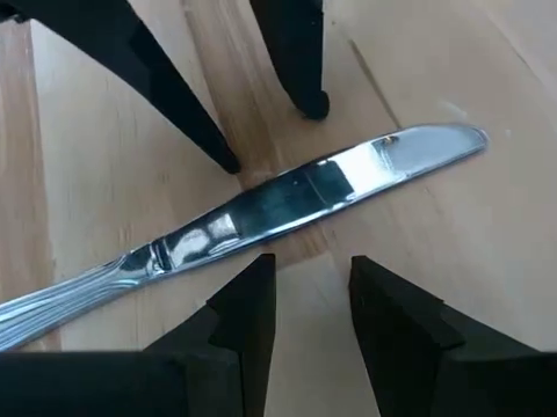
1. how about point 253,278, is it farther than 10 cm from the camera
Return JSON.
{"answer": false}
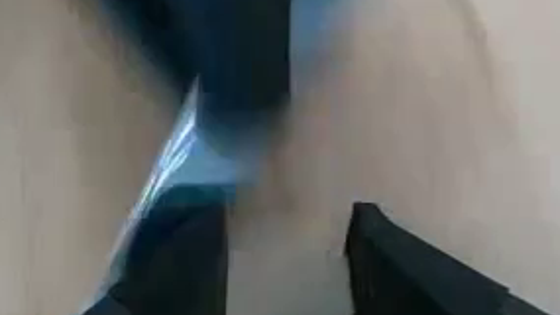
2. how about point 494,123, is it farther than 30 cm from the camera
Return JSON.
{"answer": false}
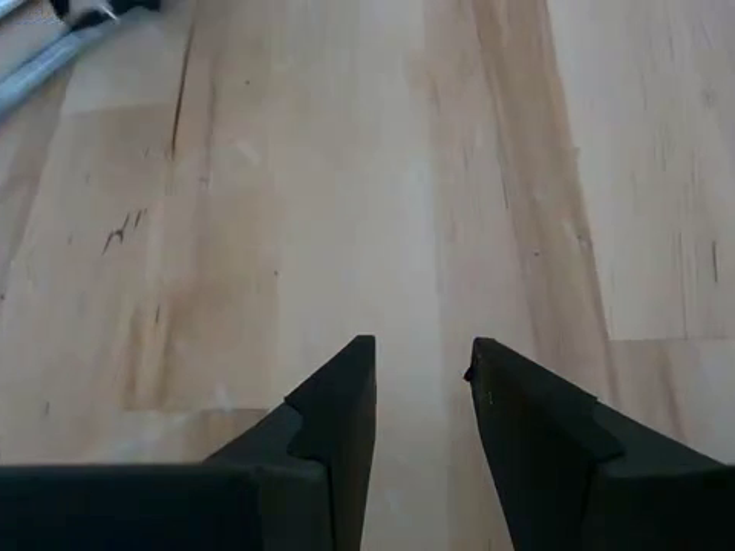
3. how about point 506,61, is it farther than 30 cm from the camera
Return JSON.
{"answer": false}
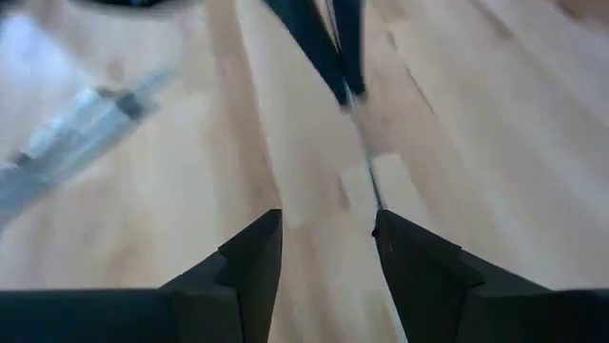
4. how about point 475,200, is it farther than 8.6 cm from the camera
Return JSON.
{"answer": true}
